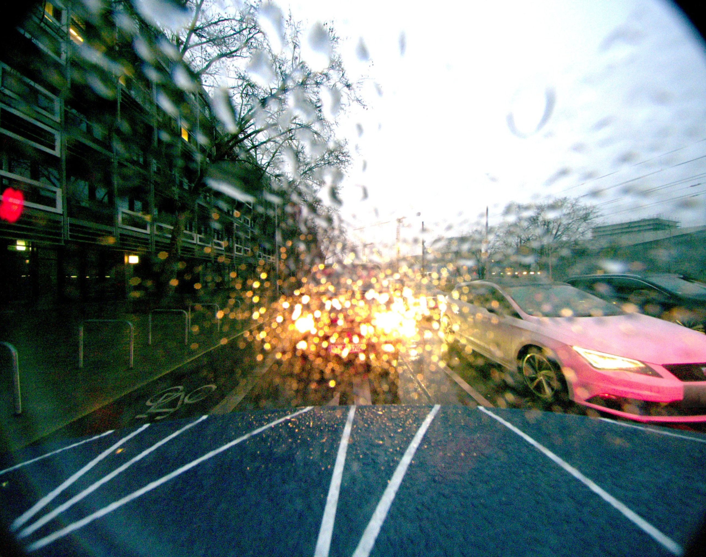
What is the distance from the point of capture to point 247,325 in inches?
363

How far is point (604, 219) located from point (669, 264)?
36.4 m

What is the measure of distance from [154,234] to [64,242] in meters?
5.39

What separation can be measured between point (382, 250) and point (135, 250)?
57437 millimetres

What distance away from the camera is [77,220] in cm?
1263

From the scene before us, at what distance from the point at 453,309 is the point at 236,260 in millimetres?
28906

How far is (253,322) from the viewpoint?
9.86m

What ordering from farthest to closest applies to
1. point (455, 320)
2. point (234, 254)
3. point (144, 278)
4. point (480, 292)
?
point (234, 254) > point (144, 278) > point (455, 320) > point (480, 292)

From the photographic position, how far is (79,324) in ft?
28.7

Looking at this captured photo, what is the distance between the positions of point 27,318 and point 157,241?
7940mm

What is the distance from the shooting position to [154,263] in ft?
72.2

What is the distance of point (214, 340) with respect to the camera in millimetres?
7063

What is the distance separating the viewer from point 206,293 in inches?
966

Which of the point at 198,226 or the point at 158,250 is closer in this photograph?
the point at 158,250

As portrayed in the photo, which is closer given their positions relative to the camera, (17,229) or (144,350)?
(144,350)

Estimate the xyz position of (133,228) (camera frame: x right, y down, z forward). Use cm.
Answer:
(-1427, -340, 1598)

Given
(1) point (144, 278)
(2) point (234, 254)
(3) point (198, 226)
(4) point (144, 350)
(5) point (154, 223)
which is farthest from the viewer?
(2) point (234, 254)

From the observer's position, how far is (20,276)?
16637 millimetres

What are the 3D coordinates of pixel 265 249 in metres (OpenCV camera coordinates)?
(-15.57, -5.61, 43.46)

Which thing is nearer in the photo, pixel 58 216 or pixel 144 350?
pixel 144 350

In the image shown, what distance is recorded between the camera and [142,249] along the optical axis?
16.7 metres

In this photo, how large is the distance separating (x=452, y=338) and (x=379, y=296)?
1.79 m

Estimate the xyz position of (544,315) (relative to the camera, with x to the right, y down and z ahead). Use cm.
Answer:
(332, 59, 432)
